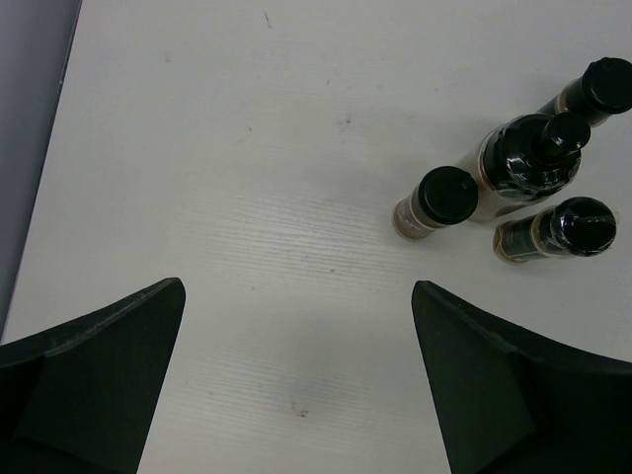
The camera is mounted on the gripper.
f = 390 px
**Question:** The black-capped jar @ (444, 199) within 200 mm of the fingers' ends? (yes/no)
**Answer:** Yes.

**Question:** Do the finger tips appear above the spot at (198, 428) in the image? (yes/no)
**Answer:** Yes.

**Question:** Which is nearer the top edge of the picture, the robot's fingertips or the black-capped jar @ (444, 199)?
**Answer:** The black-capped jar @ (444, 199).

